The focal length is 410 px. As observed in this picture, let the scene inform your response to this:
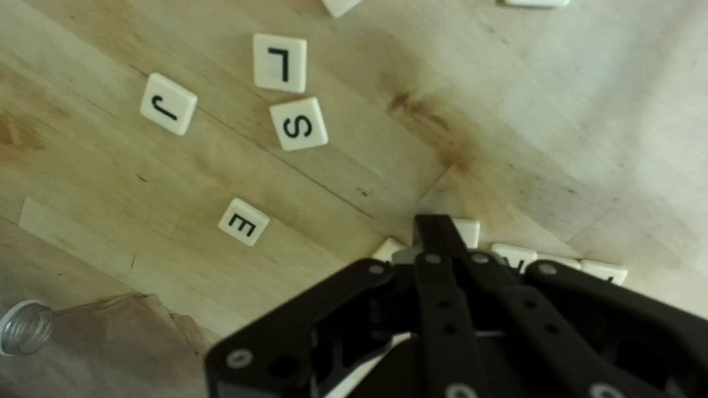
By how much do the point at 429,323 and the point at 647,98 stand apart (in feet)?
0.375

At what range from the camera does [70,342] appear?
0.826 ft

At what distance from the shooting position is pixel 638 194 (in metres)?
0.156

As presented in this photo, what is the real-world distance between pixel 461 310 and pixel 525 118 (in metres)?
0.085

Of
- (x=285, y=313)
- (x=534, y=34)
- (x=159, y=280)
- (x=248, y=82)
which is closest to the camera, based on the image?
(x=285, y=313)

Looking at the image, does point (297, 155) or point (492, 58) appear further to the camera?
point (297, 155)

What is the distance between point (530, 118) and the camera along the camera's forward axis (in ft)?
0.482

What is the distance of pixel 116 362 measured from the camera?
25.5cm

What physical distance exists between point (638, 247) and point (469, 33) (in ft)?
0.370

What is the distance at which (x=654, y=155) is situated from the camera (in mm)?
147

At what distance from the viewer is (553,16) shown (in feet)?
0.426

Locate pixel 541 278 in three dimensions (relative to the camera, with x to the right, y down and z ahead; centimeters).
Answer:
(5.3, 2.2, 11.6)

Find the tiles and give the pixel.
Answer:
(298, 124)

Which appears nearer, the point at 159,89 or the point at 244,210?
the point at 159,89

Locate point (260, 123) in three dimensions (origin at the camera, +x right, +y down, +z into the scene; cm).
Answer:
(-3.9, -3.1, 16.3)

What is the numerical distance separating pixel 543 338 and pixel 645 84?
0.102 m

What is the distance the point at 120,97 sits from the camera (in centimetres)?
16.6

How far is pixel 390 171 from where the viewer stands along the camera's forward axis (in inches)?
6.53
